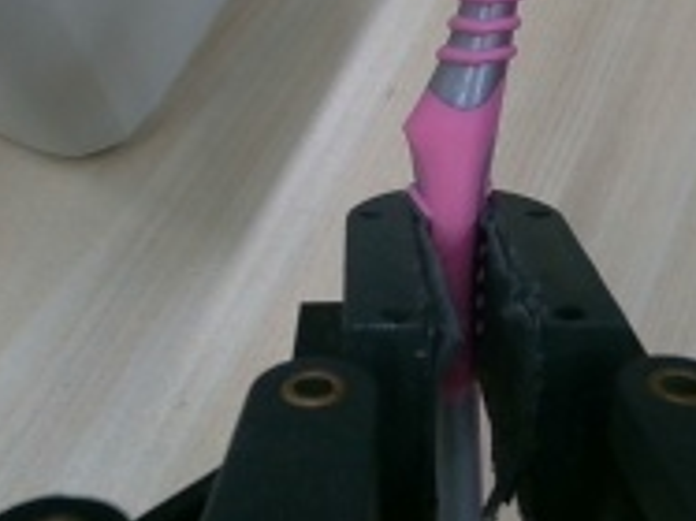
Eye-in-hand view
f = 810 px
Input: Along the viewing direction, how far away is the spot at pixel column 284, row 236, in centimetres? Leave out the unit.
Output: 19.5
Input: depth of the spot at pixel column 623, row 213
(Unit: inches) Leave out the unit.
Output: 7.7
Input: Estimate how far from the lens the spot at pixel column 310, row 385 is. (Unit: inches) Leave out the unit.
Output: 2.9
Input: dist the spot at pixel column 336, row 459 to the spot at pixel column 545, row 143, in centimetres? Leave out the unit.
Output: 15.4
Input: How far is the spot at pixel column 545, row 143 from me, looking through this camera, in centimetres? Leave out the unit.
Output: 20.1
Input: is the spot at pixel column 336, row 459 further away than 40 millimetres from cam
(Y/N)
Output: Y.
